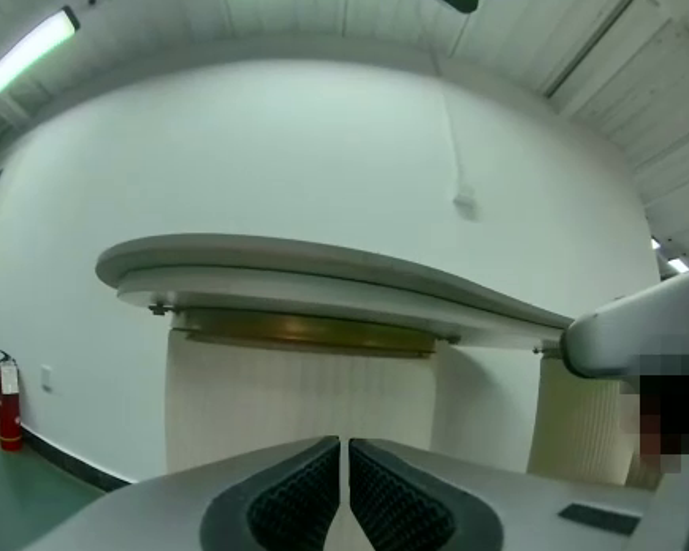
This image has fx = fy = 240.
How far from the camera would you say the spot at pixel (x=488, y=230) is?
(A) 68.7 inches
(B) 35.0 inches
(B)

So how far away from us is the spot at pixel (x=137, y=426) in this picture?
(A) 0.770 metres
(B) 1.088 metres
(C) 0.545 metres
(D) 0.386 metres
(C)

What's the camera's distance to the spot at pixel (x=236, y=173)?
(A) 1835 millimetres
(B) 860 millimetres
(B)

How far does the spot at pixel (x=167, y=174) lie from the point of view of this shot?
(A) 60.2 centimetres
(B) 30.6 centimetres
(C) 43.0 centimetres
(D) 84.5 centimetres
(D)

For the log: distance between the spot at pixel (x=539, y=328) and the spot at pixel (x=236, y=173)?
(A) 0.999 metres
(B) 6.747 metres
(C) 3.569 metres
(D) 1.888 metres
(A)

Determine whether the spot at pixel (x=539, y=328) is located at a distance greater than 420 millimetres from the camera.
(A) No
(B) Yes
(A)

